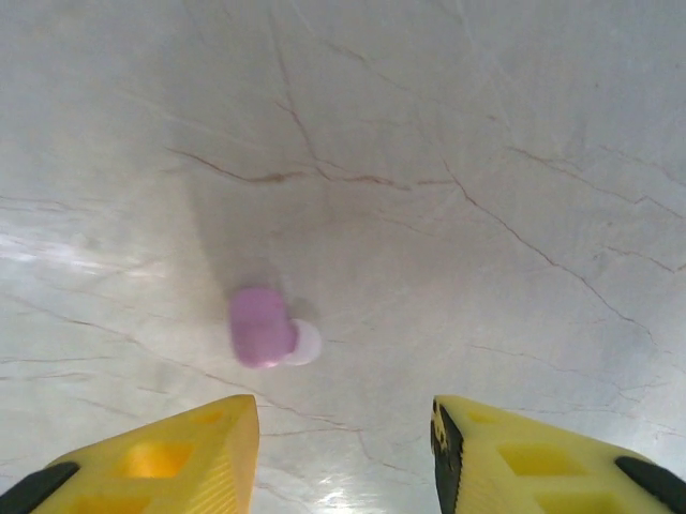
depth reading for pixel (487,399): 14.6 centimeters
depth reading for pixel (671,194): 12.4 centimeters
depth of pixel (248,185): 9.8 centimeters
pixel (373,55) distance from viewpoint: 9.2 centimeters
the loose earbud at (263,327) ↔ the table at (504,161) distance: 7.5 centimeters
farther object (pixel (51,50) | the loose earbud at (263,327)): The loose earbud at (263,327)
